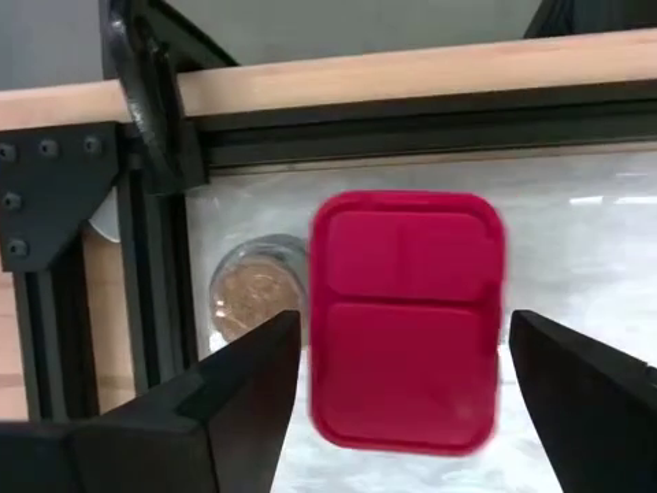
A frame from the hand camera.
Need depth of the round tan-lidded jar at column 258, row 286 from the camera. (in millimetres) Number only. 138
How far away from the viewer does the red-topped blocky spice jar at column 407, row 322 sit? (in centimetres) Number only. 10.7
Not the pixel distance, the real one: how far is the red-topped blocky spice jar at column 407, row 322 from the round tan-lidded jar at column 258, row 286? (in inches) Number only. 2.1
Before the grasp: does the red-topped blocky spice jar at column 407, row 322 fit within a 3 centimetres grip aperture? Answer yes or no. no
